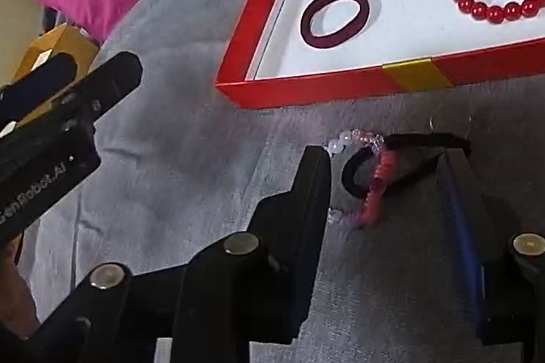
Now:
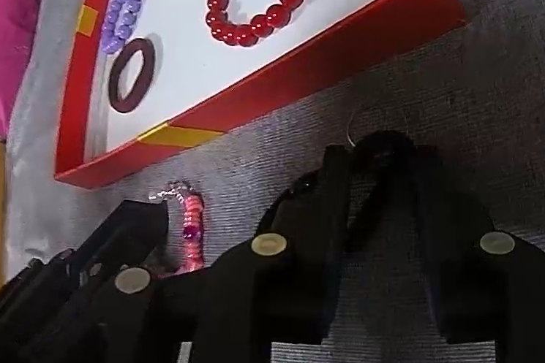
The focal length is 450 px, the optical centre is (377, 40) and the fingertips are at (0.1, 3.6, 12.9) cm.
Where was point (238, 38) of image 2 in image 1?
[487, 15]
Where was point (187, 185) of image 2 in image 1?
[374, 128]
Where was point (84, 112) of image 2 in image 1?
[256, 36]
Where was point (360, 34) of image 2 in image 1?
out of view
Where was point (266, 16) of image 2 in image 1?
[521, 5]
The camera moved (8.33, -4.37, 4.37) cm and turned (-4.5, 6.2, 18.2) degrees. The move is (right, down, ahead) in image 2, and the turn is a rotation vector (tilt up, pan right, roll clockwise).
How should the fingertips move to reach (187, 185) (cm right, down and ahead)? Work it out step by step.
Same point in image 1: (374, 128)
Lens distortion: too large to triangulate
Estimated depth ≈ 18.5 cm
Right of the camera ≈ -8.7 cm
Down from the camera ≈ 6.6 cm
From the fingertips = (right, down, depth) - fingertips = (-8.7, 6.6, 18.5) - (0.1, 3.6, 12.9) = (-8.8, 3.0, 5.6) cm
Between the fingers? no
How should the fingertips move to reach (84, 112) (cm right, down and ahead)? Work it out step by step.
Same point in image 1: (256, 36)
Lens distortion: too large to triangulate
Estimated depth ≈ 26.2 cm
Right of the camera ≈ -20.4 cm
Down from the camera ≈ 5.0 cm
From the fingertips = (right, down, depth) - fingertips = (-20.4, 5.0, 26.2) - (0.1, 3.6, 12.9) = (-20.5, 1.4, 13.3) cm
Between the fingers? no
